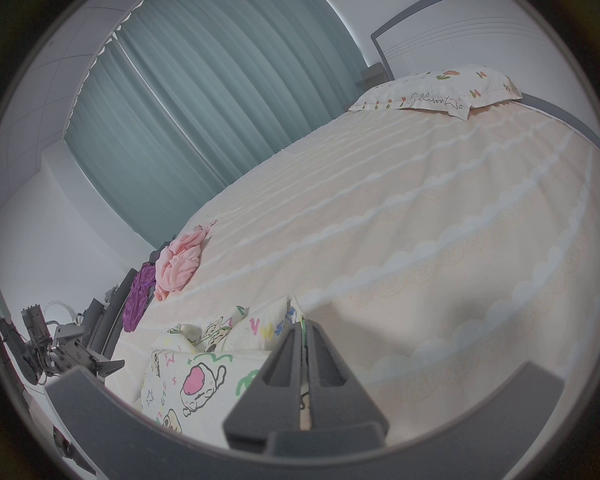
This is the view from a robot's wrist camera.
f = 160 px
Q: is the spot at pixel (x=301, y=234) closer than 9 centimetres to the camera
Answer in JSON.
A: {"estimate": false}
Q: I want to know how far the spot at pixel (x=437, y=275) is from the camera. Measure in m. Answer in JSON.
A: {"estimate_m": 0.100}
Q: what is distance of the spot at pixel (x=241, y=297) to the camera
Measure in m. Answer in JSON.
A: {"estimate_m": 0.204}
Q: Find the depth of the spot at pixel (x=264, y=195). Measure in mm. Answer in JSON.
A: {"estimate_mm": 452}
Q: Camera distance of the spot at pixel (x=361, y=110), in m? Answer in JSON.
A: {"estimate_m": 0.660}
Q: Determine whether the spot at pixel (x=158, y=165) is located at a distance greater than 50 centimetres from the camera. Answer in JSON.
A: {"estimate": true}
